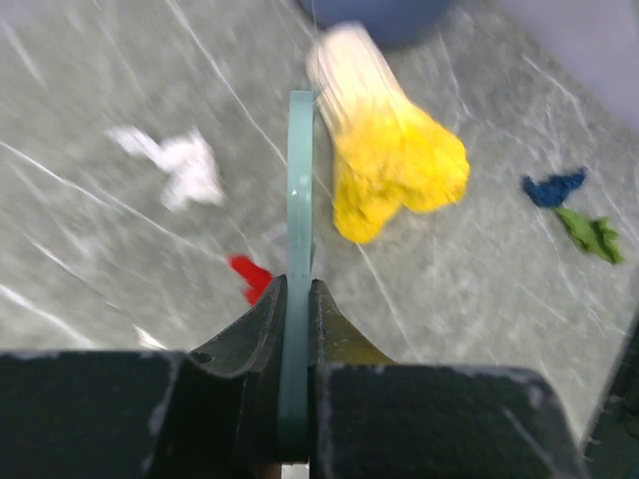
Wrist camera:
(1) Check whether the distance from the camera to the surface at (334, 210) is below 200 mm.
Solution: No.
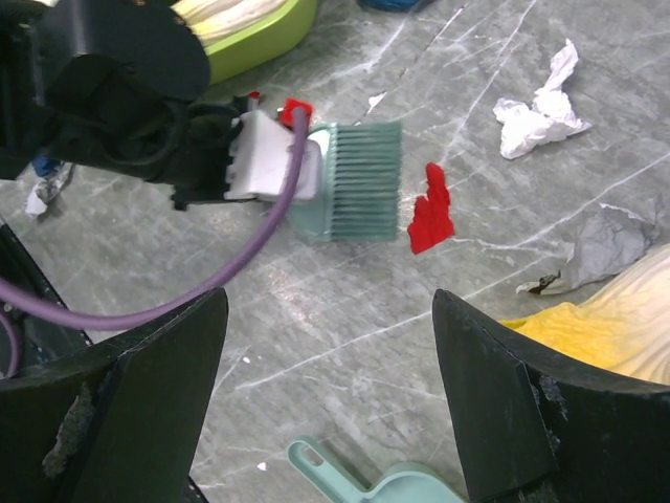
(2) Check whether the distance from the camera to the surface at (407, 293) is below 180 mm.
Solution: No.
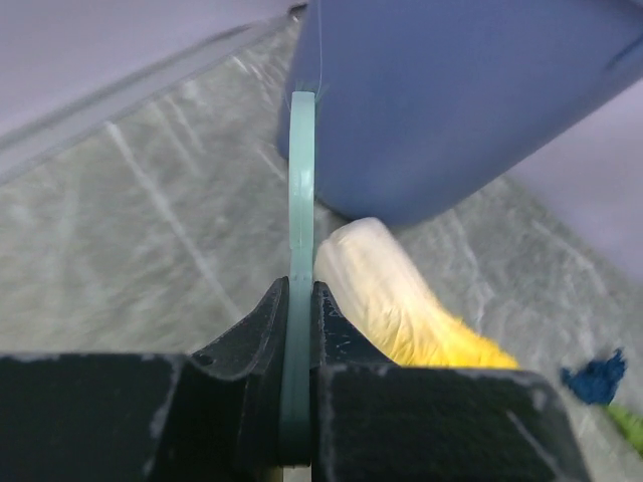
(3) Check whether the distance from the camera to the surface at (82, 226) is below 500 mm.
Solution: Yes.
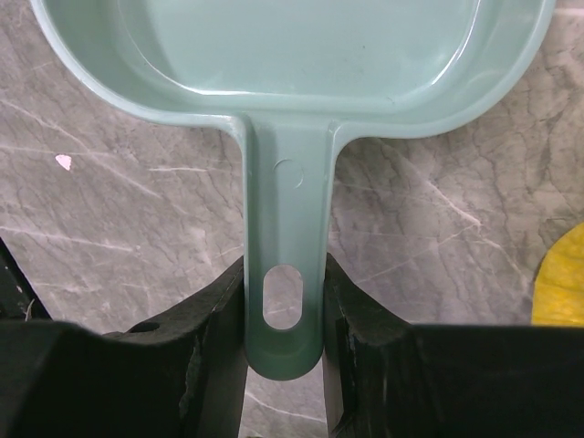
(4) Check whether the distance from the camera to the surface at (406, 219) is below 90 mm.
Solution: No.
